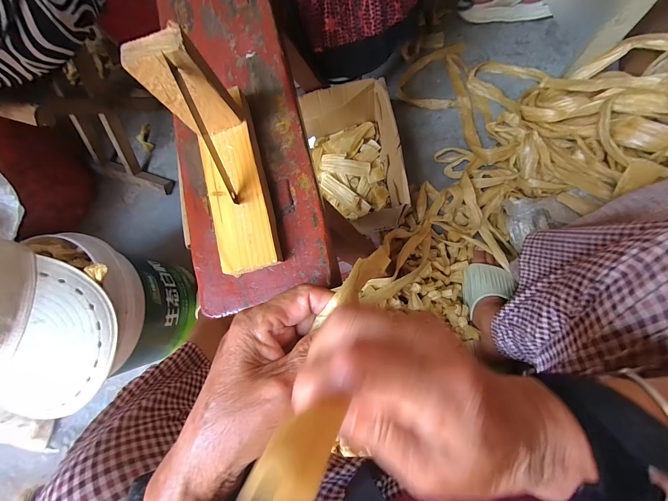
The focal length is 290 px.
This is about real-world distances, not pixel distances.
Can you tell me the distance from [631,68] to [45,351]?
111.4 cm

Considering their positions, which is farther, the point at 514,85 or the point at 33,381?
the point at 514,85

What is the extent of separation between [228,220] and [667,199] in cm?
55.0

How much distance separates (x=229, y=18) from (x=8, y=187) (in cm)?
58.1

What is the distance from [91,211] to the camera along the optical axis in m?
0.805

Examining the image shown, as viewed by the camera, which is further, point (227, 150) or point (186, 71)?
point (227, 150)

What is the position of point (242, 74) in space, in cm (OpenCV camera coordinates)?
(-8.7, -16.6, 27.5)

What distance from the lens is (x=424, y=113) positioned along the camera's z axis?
26.33 inches

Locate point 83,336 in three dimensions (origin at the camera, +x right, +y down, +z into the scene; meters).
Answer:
(-0.348, 0.119, 0.405)

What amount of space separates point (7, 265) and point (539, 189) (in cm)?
85.4

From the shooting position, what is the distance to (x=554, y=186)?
0.535 metres

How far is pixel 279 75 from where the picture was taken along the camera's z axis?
0.884ft

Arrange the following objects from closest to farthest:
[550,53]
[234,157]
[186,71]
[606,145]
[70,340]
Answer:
[186,71]
[234,157]
[70,340]
[606,145]
[550,53]

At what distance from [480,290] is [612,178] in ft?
0.887

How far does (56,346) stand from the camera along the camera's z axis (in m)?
0.399

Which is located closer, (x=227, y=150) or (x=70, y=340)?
(x=227, y=150)

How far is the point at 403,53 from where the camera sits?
69.0 centimetres

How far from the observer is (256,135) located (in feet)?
0.862

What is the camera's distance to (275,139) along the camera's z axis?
10.19 inches

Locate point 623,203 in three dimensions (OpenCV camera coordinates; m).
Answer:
(0.392, -0.064, 0.397)

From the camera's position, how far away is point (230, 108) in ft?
0.742

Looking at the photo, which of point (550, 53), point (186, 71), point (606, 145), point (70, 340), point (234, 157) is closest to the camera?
point (186, 71)

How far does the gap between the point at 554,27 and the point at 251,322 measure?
90.2cm
